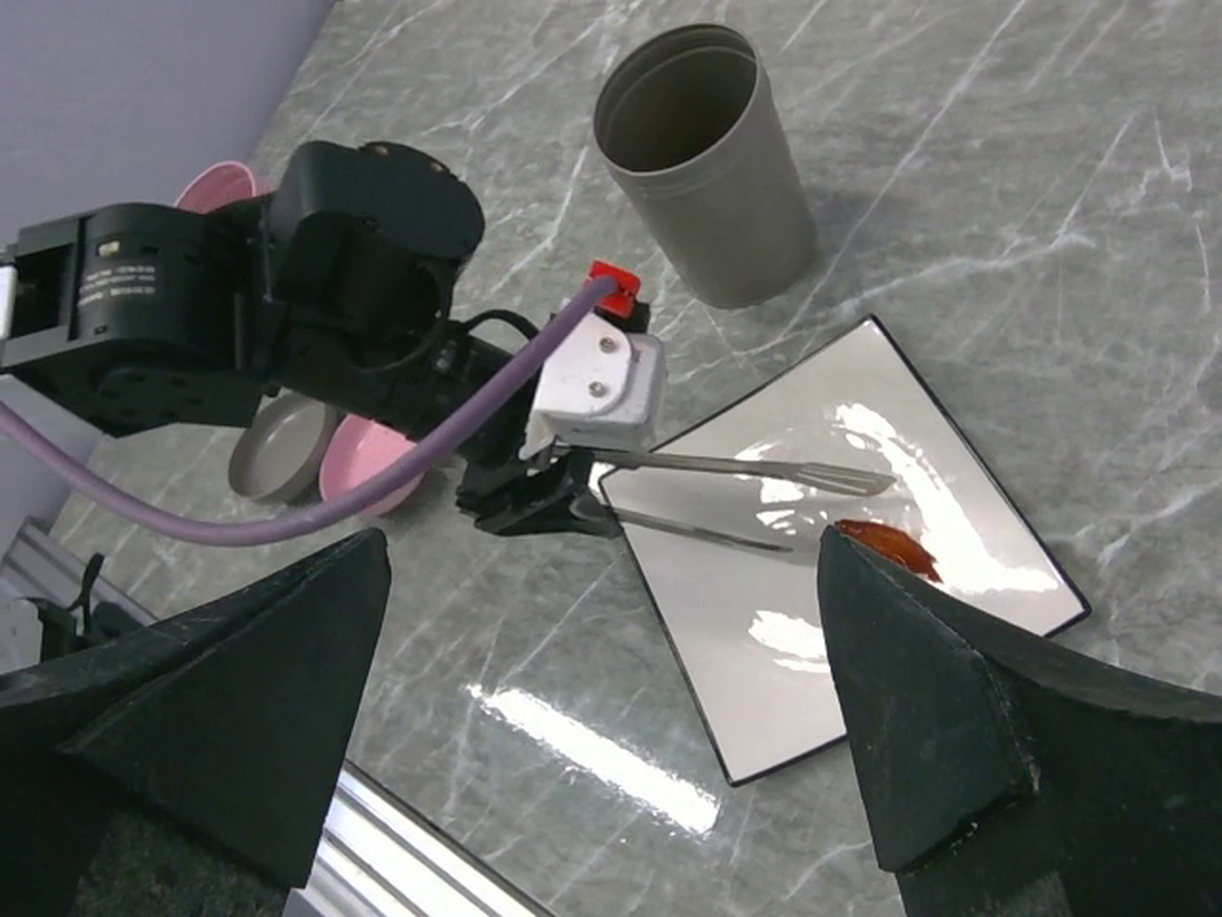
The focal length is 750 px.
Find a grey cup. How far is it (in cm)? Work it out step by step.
Position in the image: (690, 138)
Edges: (649, 40), (768, 297)
Size in the image = √((768 − 649)² + (297 − 40)²) = 283 px
Actual size ≈ 18.1 cm
Depth = focal length × actual size ÷ size in the image = 750 × 18.1 ÷ 283 = 48.0 cm
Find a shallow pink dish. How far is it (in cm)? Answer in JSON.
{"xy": [367, 447], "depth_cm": 64.0}
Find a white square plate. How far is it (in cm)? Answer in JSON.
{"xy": [739, 610], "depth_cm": 46.1}
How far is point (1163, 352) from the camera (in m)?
0.425
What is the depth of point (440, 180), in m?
0.287
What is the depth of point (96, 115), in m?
0.766
